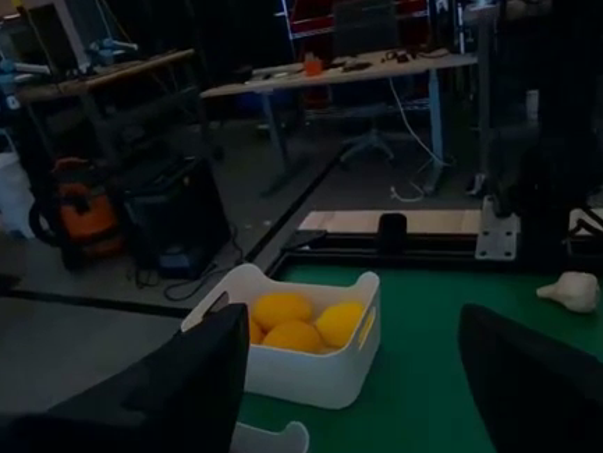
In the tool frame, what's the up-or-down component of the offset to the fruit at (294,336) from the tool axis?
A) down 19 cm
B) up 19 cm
A) down 19 cm
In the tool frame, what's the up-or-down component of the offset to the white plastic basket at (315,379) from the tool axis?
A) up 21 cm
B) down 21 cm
B) down 21 cm
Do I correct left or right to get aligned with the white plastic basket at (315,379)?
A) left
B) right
A) left
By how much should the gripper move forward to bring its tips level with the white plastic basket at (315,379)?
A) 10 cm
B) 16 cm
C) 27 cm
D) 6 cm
C) 27 cm
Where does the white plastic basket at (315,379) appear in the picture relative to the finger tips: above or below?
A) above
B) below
B) below
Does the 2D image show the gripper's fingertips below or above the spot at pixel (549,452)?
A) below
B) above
B) above
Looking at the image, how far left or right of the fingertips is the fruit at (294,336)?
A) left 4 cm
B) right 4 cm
A) left 4 cm
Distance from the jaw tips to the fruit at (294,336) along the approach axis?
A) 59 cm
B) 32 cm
B) 32 cm
